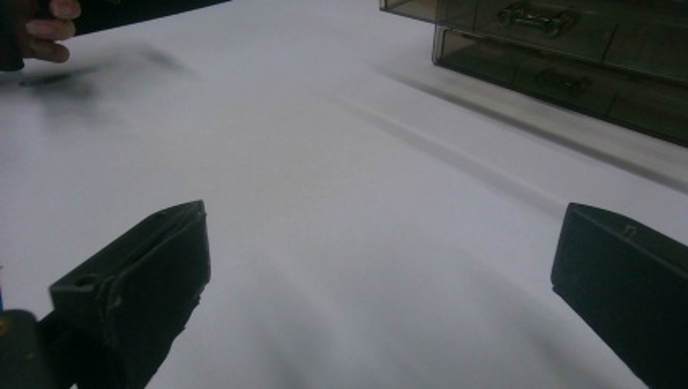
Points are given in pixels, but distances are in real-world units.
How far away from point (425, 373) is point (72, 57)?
0.514 meters

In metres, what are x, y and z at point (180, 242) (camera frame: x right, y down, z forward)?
(-0.035, 0.010, 0.075)

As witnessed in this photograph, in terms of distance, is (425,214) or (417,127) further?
(417,127)

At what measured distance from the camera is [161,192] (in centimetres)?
22.4

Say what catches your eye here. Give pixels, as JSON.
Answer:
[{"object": "box", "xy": [560, 55]}]

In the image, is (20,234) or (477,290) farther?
(20,234)

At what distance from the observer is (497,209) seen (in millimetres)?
195

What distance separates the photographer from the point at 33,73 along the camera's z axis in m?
0.392

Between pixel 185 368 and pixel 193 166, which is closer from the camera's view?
pixel 185 368

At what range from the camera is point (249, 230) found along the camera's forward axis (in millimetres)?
195

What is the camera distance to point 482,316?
14.9 centimetres

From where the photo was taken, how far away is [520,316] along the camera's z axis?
0.486 feet

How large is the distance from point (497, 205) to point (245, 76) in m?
0.266

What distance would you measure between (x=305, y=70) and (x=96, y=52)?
27.8 cm

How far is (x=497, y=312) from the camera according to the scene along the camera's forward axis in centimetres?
15.0

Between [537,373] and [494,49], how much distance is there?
250mm

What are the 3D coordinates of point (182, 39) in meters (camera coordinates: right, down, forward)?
(-0.203, -0.195, 0.443)

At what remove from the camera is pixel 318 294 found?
16.2 centimetres
